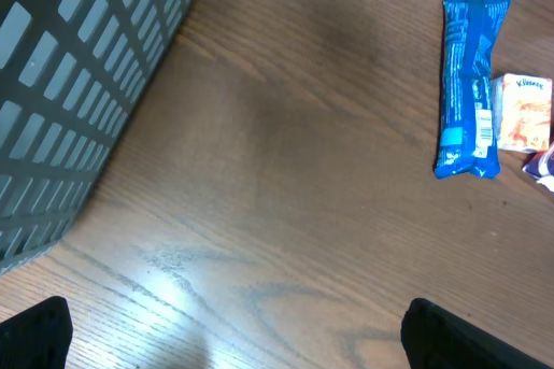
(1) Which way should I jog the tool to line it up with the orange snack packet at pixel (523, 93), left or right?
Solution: I'd say right.
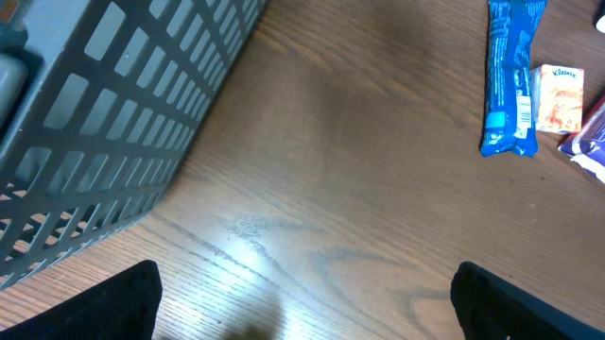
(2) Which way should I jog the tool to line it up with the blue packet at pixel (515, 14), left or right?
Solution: I'd say right.
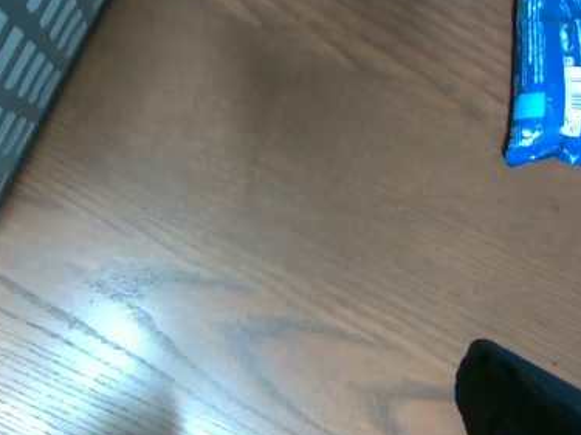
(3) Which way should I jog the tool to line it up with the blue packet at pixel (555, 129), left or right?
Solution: I'd say right.
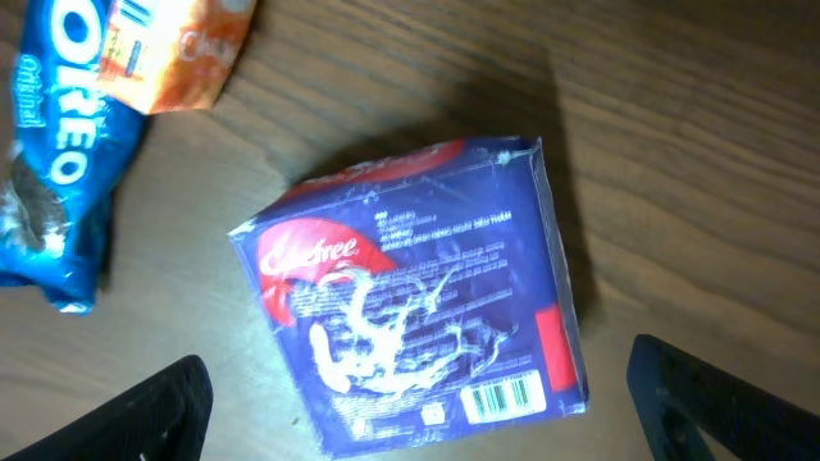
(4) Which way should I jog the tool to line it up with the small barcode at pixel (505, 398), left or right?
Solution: I'd say right.
